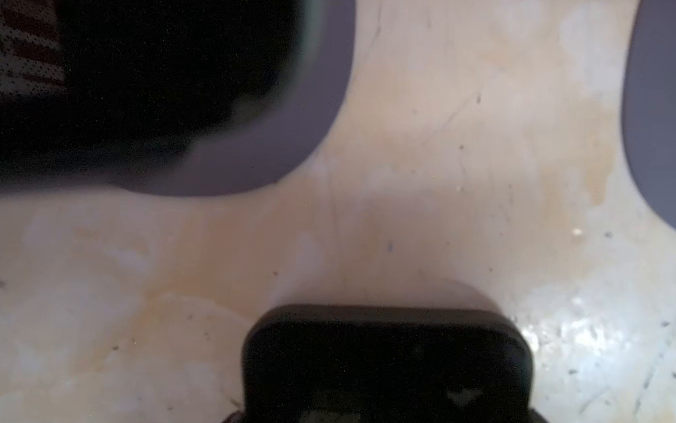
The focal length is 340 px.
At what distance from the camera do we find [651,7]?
0.230 feet

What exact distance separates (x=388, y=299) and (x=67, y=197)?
0.085m

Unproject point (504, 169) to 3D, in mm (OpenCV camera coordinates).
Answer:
(41, -10, 79)

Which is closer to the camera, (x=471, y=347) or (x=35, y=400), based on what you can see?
(x=471, y=347)

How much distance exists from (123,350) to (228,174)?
0.056m

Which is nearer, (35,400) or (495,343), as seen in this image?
(495,343)

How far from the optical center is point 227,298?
93 mm

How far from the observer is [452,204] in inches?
3.22

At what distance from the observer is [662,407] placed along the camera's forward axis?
81 millimetres

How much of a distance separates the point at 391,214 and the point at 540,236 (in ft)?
0.126

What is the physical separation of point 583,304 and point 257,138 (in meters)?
0.092

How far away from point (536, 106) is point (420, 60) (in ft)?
0.096

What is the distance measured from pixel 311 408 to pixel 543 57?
96 millimetres

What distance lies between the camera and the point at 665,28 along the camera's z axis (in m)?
0.070

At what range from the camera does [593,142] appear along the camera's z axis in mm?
75

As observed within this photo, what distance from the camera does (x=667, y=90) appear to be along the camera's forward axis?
7.1cm

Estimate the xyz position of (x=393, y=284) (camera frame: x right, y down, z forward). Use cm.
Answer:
(1.5, 1.8, 8.7)

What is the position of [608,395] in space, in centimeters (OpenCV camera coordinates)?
(7.6, 4.8, 8.2)

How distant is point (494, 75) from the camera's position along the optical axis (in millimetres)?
77

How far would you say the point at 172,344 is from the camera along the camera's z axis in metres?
0.097

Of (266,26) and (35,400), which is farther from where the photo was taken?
(35,400)
